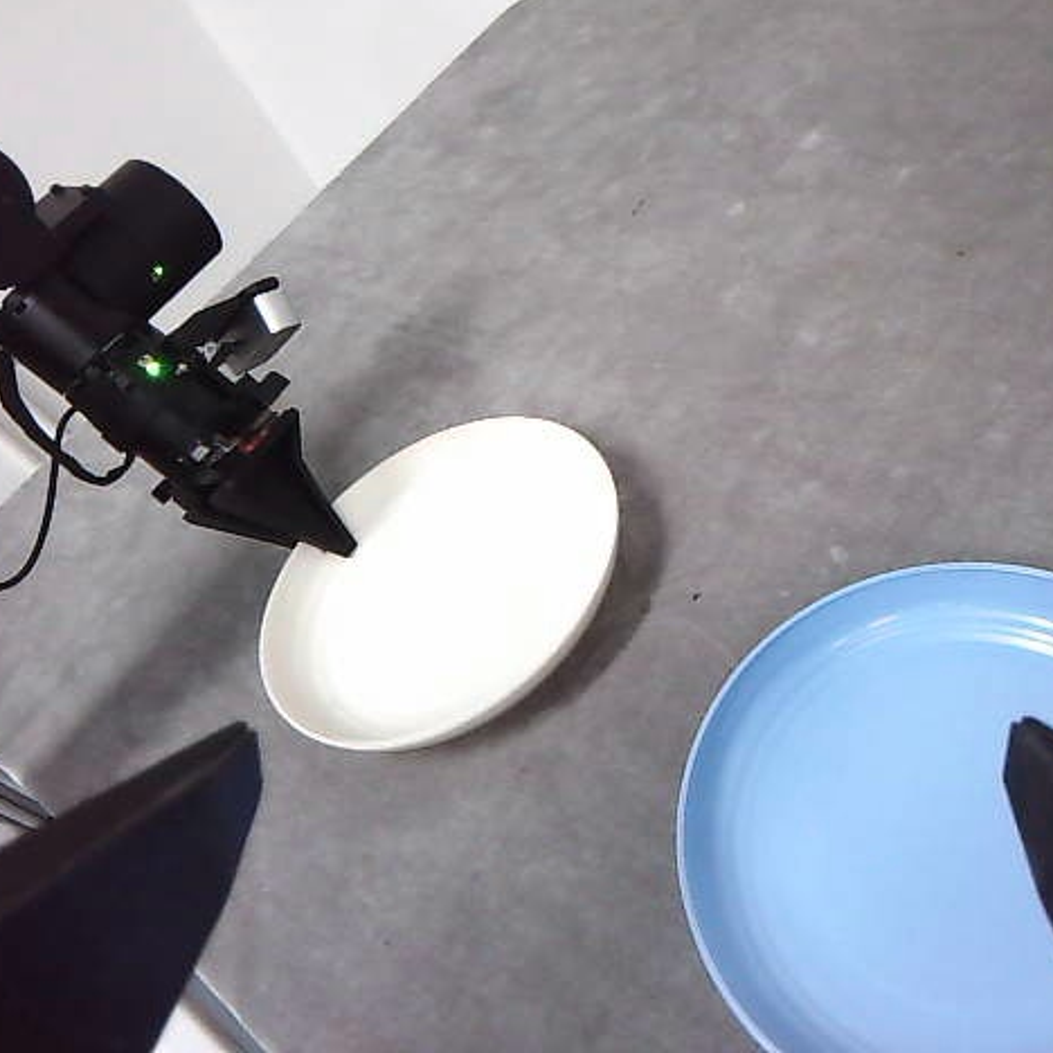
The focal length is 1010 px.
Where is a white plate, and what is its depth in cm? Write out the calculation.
Pixel: (401, 642)
Edges: (299, 728), (586, 442)
Apparent span = √((586 - 299)² + (728 - 442)²) = 405 px
Physical span ≈ 19.2 cm
Depth = focal length × physical span / apparent span = 1010 × 19.2 / 405 = 47.9 cm
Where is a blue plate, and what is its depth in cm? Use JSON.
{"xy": [862, 905], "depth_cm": 35.7}
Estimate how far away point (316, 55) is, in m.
1.22
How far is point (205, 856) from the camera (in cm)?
11.0
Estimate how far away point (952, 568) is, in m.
0.40
